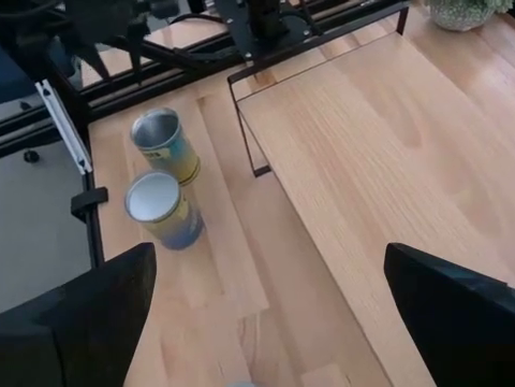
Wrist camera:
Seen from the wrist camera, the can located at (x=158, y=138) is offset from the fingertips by 123 millimeters left.
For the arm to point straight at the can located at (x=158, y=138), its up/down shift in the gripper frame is 35 millimeters down.
